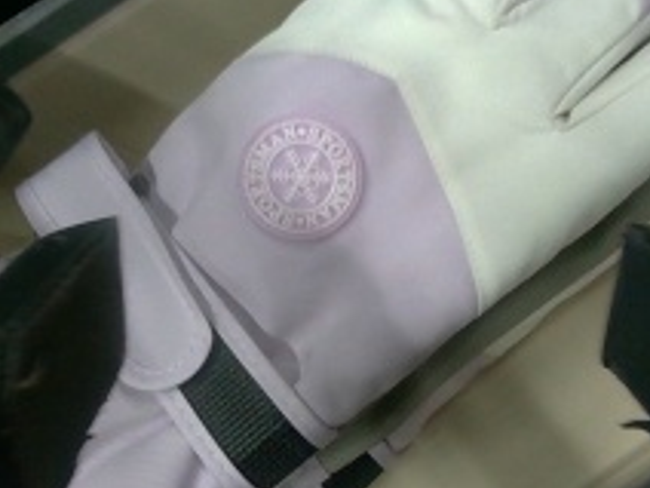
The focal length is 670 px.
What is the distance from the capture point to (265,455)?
14.8 centimetres

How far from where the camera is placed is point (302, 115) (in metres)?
0.164

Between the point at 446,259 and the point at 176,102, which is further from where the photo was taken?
the point at 176,102

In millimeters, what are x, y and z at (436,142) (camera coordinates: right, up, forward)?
(27, 24, 161)

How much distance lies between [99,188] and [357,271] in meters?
0.067

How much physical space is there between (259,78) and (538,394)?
4.71 inches

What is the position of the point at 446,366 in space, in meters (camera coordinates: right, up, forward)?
(0.033, -0.033, 0.183)

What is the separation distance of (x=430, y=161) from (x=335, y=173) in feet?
0.075

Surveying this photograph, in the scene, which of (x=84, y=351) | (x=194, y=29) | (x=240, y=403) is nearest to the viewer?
(x=84, y=351)

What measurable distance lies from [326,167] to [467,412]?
0.087 meters

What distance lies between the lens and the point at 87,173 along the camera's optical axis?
165mm

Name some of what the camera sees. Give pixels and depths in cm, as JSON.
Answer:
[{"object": "glove", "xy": [372, 201], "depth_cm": 16.2}]

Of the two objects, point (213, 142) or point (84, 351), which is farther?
point (213, 142)

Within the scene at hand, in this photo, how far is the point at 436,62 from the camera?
6.52 inches

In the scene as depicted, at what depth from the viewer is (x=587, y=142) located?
15.6cm

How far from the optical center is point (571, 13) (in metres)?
0.167

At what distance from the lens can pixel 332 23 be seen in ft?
0.573

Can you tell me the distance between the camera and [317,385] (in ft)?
0.500
